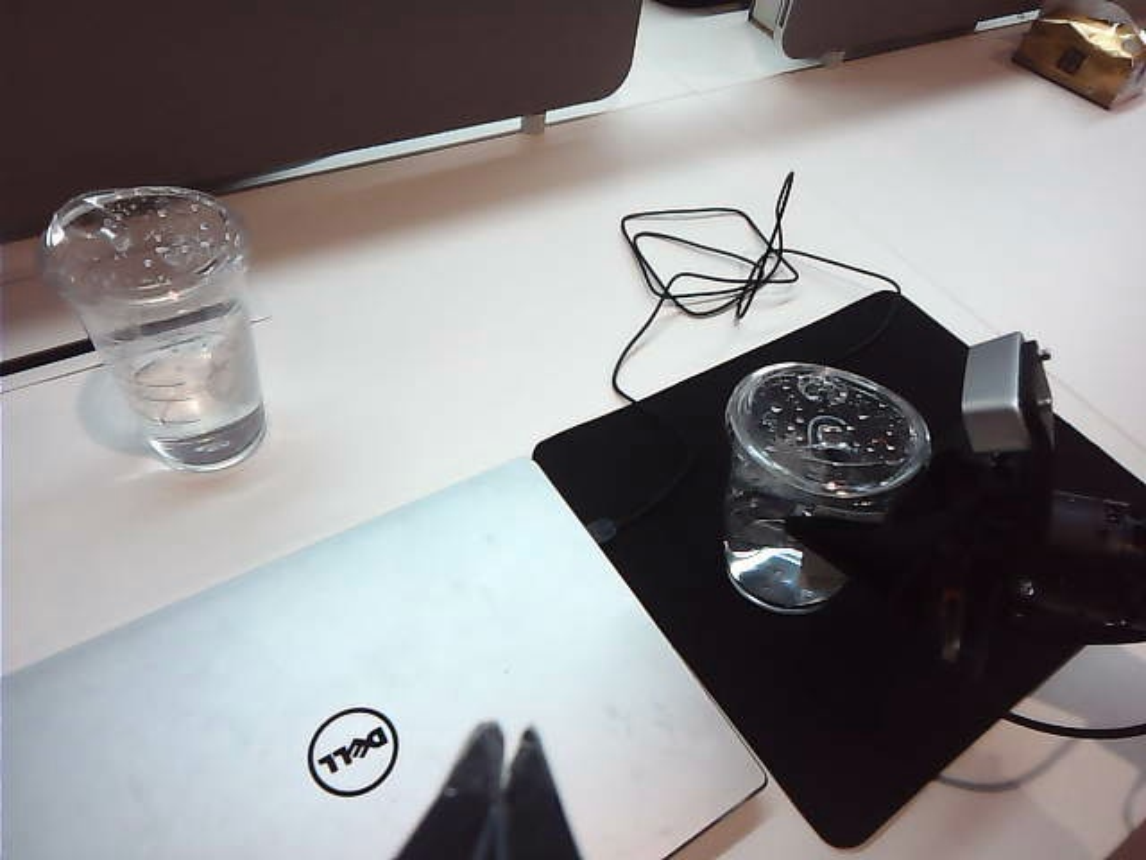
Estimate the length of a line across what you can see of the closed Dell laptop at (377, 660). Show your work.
Actual size ≈ 31.2 cm
Endpoints: (45, 660), (681, 660)
Size in pixels = 681 − 45 = 636 px
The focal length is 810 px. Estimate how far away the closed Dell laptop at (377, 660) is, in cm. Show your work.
Depth = focal length × actual size / size in pixels = 810 × 31.2 / 636 = 39.7 cm
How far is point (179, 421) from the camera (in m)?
0.456
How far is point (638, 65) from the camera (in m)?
0.904
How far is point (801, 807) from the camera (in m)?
0.403
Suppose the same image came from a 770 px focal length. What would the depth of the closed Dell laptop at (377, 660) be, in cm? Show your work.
Depth = focal length × actual size / size in pixels = 770 × 31.2 / 636 = 37.8 cm
